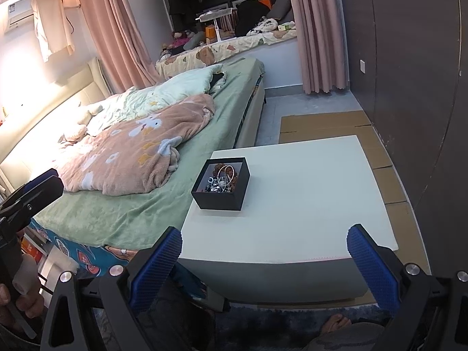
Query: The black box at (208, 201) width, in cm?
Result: 12 cm.
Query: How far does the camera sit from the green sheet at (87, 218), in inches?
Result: 21 in.
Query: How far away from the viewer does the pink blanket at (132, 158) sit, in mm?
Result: 597 mm.
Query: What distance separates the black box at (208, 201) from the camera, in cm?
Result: 46 cm.
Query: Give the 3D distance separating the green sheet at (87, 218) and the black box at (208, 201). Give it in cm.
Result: 53 cm.
